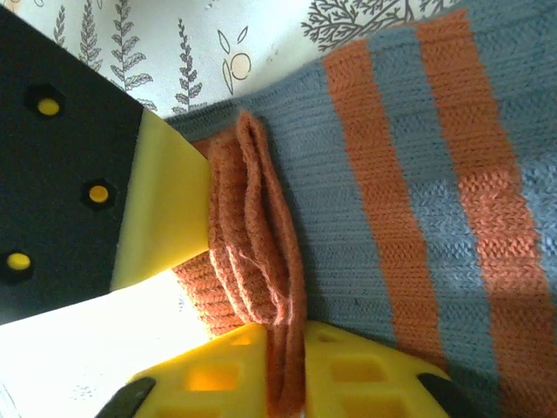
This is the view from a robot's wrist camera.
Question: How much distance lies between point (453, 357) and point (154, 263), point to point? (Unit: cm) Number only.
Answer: 6.4

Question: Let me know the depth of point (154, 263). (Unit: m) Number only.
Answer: 0.066

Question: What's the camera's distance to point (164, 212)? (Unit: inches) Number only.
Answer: 2.7

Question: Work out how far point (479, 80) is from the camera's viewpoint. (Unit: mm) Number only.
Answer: 63

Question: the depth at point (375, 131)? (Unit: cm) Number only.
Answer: 7.1

